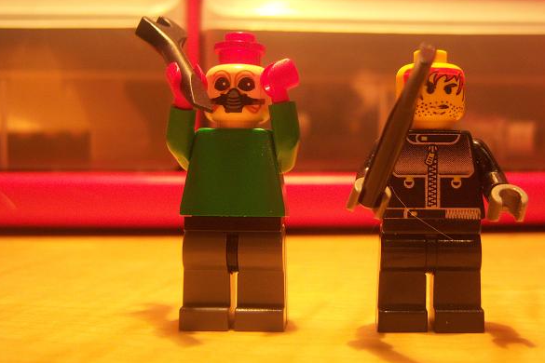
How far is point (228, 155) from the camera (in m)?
0.096
